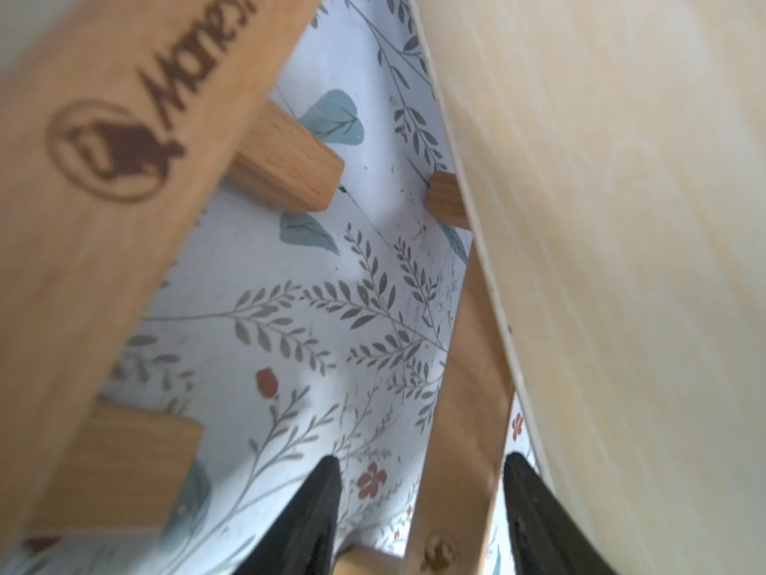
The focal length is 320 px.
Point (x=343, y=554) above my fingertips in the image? no
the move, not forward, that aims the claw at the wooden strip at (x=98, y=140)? left 1.9 inches and up 3.3 inches
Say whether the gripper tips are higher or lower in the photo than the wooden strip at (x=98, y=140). lower
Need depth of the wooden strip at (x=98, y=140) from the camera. 1.9 inches
